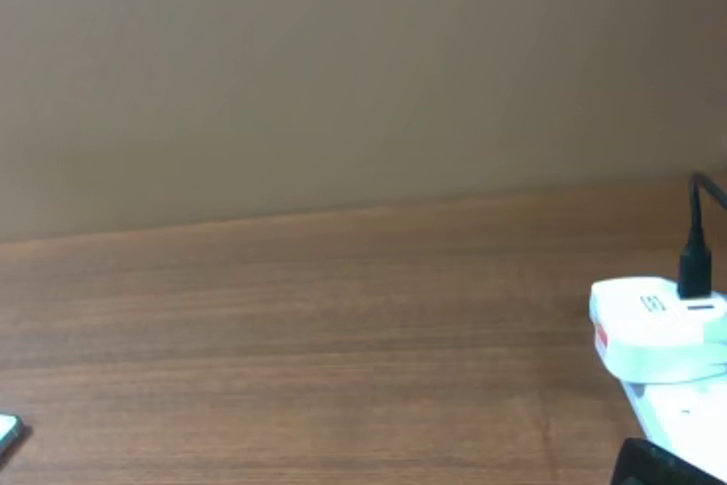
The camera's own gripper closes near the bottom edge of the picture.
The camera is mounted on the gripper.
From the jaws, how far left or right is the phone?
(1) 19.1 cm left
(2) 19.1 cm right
(1)
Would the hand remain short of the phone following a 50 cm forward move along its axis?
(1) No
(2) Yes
(1)
